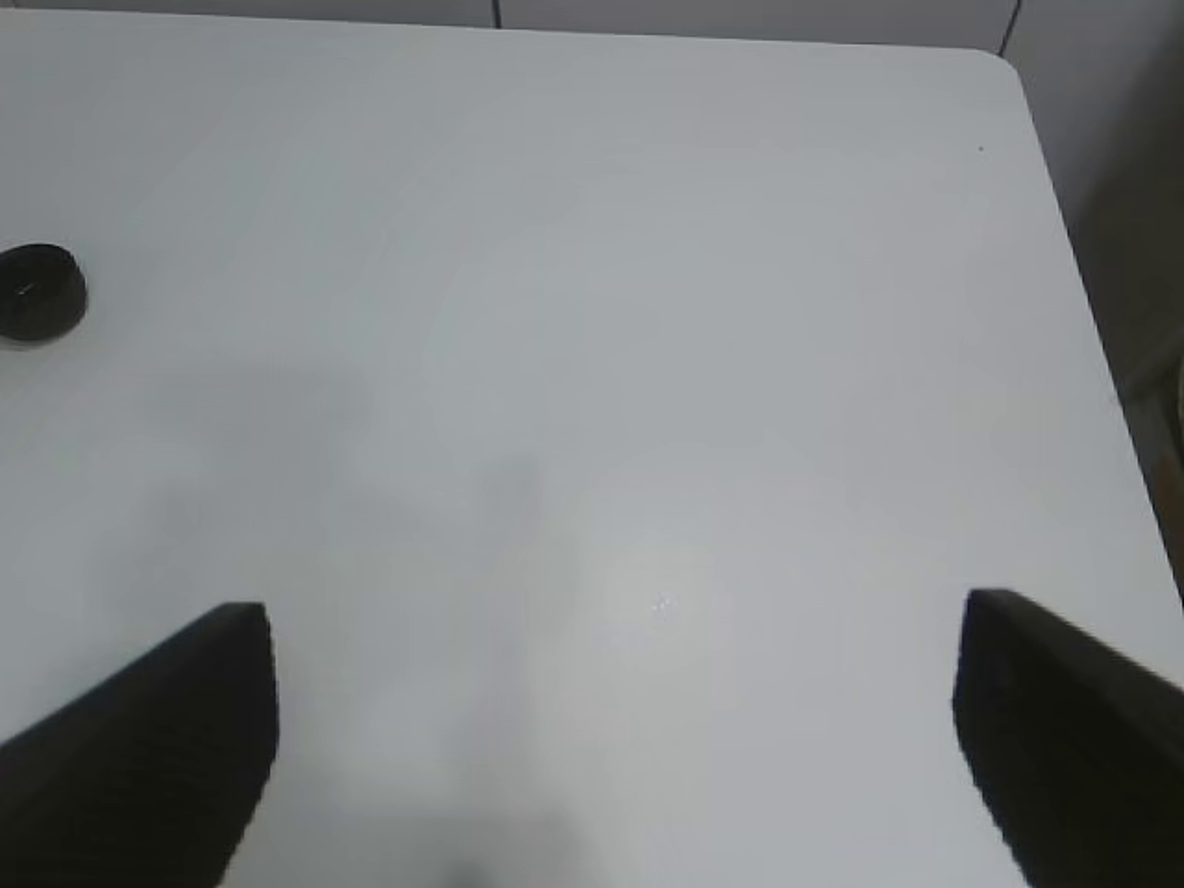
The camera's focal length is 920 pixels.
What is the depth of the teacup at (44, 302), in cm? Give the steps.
Real size ≈ 5.7 cm
Opposite edges: (44, 245), (44, 343)
Size in the image = 343 - 245 = 98 px
Depth = focal length × real size / size in the image = 920 × 5.7 / 98 = 53.5 cm
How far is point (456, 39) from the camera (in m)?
0.710
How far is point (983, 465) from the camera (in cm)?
49.1
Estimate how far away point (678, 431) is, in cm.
49.2
